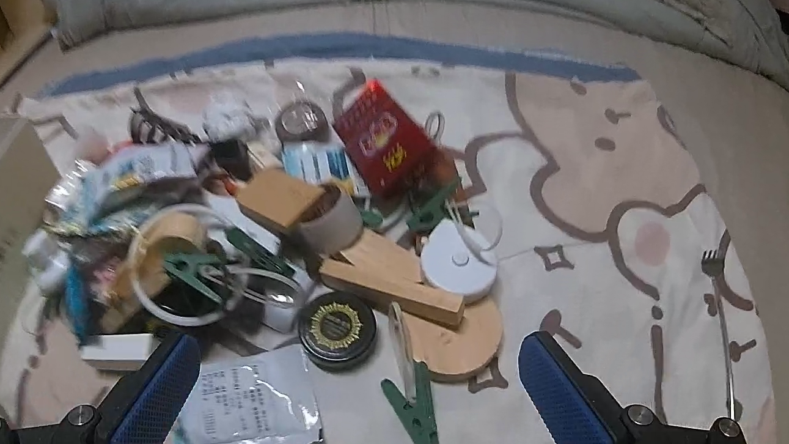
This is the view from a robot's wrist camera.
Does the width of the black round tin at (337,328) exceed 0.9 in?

yes

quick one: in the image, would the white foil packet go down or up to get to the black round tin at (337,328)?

up

